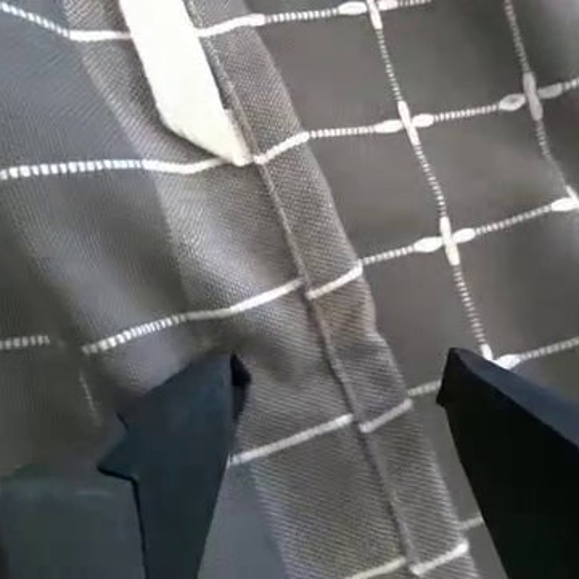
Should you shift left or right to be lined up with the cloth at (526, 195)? I'd say right.
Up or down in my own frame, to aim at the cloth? The gripper should go up.
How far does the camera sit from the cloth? About 14.4 cm.
